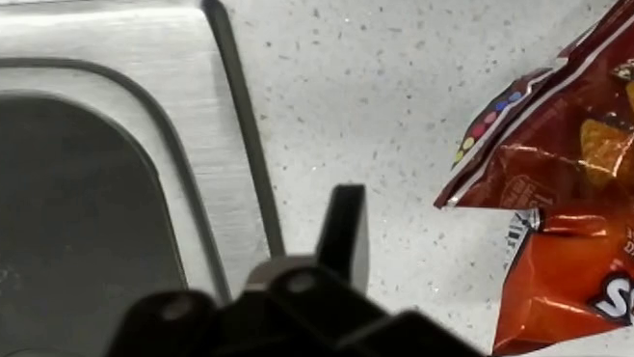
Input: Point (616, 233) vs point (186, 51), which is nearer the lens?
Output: point (616, 233)
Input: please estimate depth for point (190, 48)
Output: about 11.6 inches
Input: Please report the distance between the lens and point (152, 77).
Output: about 12.0 inches
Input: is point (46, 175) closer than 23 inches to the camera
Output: yes
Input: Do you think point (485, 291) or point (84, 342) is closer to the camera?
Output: point (485, 291)
